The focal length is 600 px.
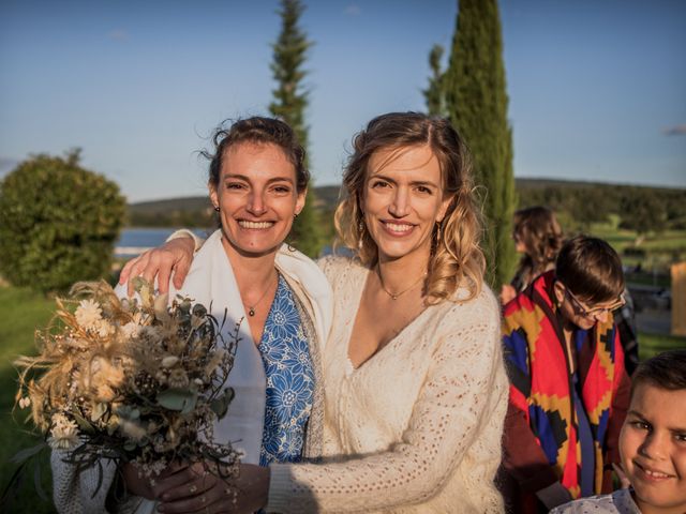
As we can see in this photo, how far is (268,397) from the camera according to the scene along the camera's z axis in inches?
101

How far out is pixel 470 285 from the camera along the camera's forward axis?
2.40m

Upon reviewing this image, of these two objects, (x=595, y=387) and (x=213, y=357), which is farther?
(x=595, y=387)

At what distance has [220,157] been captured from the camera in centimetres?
269

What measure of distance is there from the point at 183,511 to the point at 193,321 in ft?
1.94

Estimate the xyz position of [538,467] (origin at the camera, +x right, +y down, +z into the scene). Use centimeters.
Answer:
(95, 102, 291)

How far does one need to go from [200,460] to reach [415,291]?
1.24 metres

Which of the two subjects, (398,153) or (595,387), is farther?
(595,387)

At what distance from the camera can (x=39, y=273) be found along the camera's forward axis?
52.2 feet

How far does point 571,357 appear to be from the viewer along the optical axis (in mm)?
3389

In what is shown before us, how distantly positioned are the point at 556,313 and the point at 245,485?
2.16m

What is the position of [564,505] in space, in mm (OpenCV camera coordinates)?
(796, 896, 2154)

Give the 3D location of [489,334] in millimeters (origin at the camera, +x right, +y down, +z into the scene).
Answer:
(532, 282, 2176)

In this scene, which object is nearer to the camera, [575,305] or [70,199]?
[575,305]

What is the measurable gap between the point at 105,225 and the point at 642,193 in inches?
625

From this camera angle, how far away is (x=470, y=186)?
8.72 ft

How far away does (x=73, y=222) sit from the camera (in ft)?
52.3

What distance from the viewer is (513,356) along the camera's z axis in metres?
3.23

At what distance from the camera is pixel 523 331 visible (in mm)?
3271

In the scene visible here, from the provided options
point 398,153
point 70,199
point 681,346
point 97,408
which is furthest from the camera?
point 70,199

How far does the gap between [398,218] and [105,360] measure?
134 centimetres

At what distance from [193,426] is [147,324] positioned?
0.31m

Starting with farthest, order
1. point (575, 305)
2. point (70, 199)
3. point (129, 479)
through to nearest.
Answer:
1. point (70, 199)
2. point (575, 305)
3. point (129, 479)
